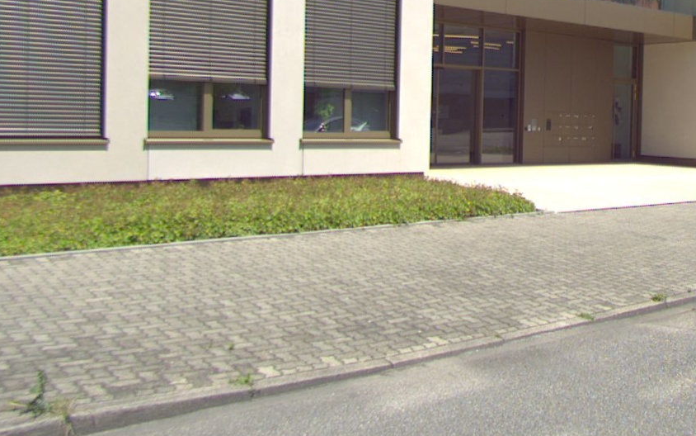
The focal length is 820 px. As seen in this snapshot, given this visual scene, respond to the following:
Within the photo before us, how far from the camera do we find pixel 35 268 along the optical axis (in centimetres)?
846

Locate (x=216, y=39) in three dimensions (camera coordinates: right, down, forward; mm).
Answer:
(-2171, -2914, 14240)

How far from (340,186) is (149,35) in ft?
12.5

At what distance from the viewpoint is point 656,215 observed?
12.4m

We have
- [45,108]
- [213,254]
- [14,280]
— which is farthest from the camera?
[45,108]

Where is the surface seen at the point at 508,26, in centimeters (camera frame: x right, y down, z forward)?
(455, -525, 2269)

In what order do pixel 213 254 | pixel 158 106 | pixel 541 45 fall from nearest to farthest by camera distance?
pixel 213 254, pixel 158 106, pixel 541 45

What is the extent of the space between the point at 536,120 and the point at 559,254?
14.8 metres

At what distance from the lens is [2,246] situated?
9252 mm

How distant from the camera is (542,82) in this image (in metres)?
23.3

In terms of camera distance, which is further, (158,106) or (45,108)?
(158,106)

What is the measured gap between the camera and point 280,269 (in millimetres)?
8473

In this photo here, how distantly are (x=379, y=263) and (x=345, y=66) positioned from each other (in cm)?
752

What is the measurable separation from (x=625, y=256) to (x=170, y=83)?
8.46m

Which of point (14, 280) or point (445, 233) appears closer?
point (14, 280)

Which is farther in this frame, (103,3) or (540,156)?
(540,156)

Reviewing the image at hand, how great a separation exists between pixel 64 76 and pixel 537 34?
1411cm

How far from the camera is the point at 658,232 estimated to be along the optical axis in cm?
1074

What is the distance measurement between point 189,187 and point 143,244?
3340mm

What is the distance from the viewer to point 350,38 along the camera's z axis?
15477mm

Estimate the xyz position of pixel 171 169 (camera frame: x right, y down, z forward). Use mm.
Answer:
(-2778, -776, 13982)

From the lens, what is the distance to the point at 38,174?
13.0 metres

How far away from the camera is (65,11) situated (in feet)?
42.8
